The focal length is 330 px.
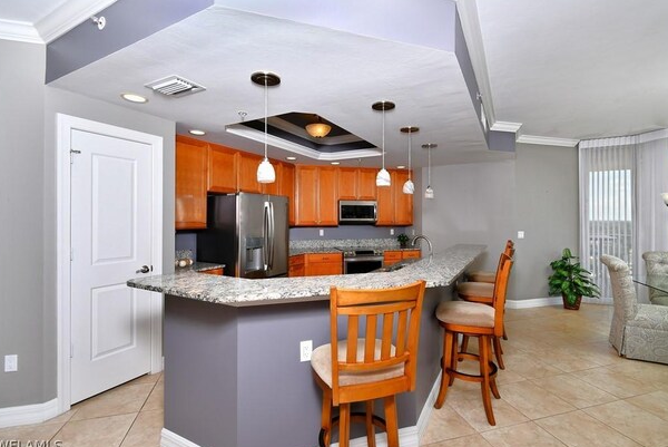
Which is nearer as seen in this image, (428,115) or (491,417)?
(491,417)

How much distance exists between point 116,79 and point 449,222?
4.78 m

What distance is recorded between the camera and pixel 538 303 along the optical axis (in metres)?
5.04

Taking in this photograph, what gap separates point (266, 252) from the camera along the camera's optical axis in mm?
3983

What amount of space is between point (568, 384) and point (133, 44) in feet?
12.7

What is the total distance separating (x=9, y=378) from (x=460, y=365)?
346cm

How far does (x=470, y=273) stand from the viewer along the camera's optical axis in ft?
11.9

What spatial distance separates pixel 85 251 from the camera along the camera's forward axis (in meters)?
2.45

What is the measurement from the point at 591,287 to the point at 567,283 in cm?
65

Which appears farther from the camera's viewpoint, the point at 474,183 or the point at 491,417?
the point at 474,183

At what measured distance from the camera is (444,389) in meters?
2.31

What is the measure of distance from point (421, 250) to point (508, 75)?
3317mm

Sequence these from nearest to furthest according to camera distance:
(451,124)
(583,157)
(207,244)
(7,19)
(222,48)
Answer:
(222,48)
(7,19)
(451,124)
(207,244)
(583,157)

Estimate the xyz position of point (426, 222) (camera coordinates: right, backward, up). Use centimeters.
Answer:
(161, -558, 2)

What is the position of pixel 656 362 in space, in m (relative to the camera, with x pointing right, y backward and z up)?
(3.07, -3.07, -1.32)

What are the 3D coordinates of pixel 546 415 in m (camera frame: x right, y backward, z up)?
(1.48, -2.26, -1.33)

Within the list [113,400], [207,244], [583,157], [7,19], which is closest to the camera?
[7,19]

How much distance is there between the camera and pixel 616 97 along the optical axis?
3.29 m

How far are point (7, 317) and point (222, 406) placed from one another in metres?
1.67

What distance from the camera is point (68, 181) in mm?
2342

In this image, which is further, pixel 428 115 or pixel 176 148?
pixel 176 148

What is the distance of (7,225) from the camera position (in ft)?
7.13

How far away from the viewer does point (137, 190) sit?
9.04ft
